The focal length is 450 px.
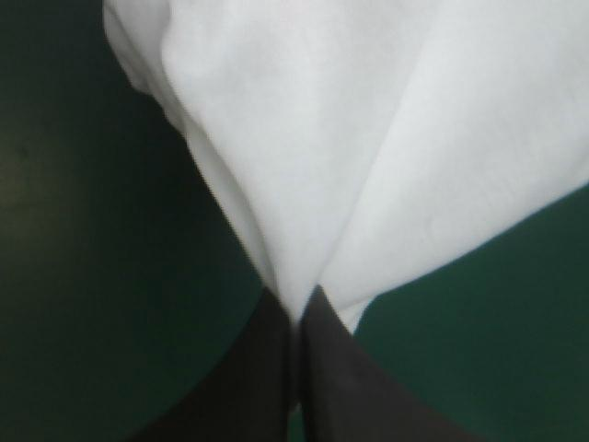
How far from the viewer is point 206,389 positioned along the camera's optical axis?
2.85 inches

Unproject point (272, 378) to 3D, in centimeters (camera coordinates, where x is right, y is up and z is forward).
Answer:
(-0.3, -3.0, 7.6)

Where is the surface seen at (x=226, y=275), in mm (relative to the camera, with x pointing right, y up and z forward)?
(-28, -34, 197)

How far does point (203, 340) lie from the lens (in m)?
0.203

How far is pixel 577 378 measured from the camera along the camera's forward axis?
0.242 metres

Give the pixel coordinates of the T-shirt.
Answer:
[368, 138]

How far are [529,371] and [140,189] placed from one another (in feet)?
0.694

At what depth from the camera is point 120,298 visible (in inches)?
7.51

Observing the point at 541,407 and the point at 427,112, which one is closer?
the point at 427,112

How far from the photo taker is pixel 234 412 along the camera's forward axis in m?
0.065

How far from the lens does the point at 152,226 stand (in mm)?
185

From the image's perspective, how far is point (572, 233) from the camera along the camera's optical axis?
0.706 feet

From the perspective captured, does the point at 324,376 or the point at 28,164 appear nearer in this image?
the point at 324,376

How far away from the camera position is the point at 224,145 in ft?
0.417

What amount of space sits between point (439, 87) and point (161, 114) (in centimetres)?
10.2

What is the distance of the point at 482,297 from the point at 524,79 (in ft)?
0.348

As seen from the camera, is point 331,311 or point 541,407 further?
point 541,407

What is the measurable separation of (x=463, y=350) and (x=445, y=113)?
0.417 feet
